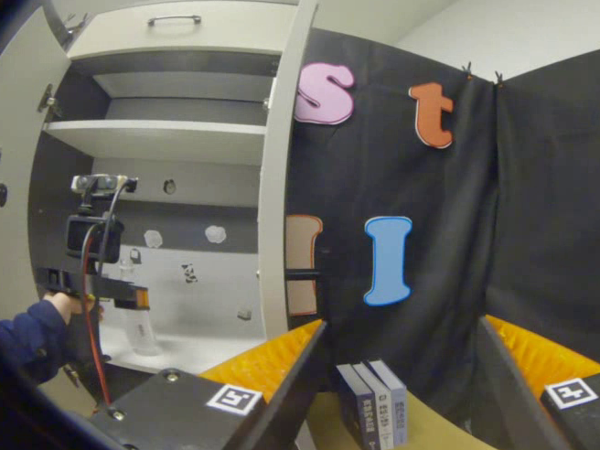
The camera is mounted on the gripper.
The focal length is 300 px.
The depth of point (215, 54) is 16.8 inches.
The depth of point (505, 52) is 29.9 inches.
As the crow flies, point (505, 52) to point (489, 86) is 10.2 inches.
Seen from the camera, point (471, 19) lies at a depth of 35.8 inches.
From the viewpoint of this photo, point (313, 212) is 30.0 inches away.
Going straight from point (313, 212) to point (445, 343) covers 26.3 inches.
In this image, the depth of point (489, 86) is roughly 30.6 inches.
